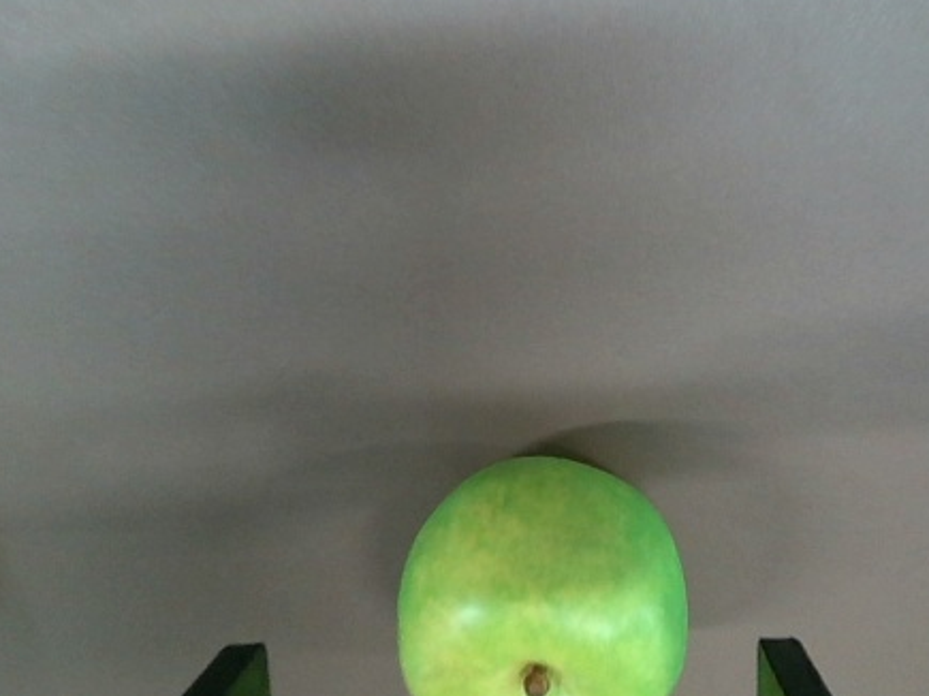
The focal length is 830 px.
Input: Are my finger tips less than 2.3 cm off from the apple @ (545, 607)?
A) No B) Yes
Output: A)
